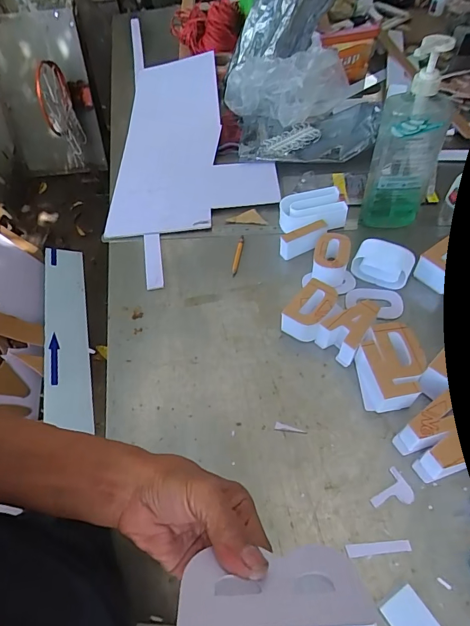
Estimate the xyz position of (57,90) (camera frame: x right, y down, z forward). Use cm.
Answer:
(-79.3, -99.4, 177.7)

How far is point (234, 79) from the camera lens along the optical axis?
35.07 inches

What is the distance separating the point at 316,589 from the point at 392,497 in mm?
256

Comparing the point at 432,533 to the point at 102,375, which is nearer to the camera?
the point at 432,533

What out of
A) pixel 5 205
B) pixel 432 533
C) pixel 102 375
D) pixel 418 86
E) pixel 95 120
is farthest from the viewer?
pixel 95 120

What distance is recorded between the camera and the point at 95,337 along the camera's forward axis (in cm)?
153.8

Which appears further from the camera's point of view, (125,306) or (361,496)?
(125,306)

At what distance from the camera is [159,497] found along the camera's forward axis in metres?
0.283

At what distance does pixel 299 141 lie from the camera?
89.0 centimetres

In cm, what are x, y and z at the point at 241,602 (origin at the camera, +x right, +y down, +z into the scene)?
(0.3, 16.3, 22.4)

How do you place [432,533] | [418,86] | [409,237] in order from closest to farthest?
[432,533] → [418,86] → [409,237]

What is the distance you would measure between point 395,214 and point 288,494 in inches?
19.93

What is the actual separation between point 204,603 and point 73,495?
131mm

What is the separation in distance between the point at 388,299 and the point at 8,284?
1.388 meters

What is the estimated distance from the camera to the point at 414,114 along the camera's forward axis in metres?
0.565

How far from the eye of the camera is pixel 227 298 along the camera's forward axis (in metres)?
0.638

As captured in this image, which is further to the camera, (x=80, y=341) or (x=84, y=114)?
(x=84, y=114)

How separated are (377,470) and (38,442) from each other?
0.368 metres

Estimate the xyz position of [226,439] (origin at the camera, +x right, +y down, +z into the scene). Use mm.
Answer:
(-10, 160, 501)

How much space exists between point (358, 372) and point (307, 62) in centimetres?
65.1

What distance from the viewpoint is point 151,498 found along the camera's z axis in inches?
11.27

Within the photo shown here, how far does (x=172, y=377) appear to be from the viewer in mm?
559

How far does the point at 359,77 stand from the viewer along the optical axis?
1.081m
